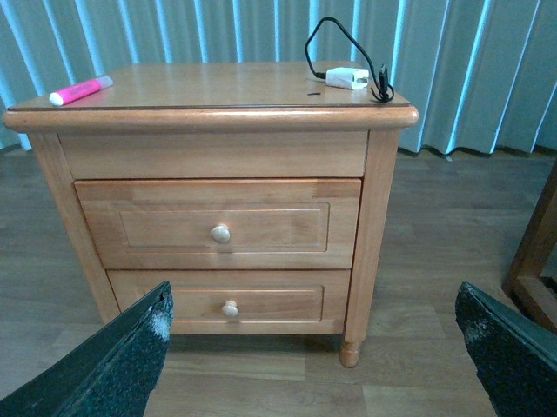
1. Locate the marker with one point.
x=81, y=91
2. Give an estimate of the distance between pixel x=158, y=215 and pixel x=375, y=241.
About 30 centimeters apart.
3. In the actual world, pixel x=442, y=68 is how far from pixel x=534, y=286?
My estimate is 102 centimeters.
